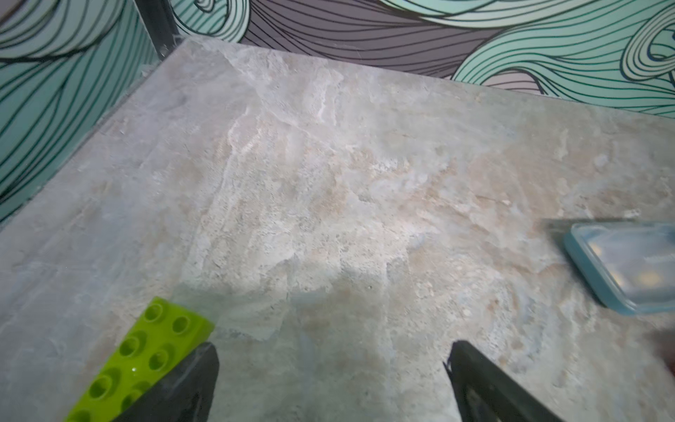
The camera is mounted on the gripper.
> Am I supposed to move up or down in my camera frame to point at the lime brick at (x=146, y=358)?
down
> Looking at the image, is the lime brick at (x=146, y=358) situated on the gripper's left or right?
left
> In this picture, how far from the camera is the lime brick at (x=146, y=358) in cm? A rough figure will do. Just the number.
12
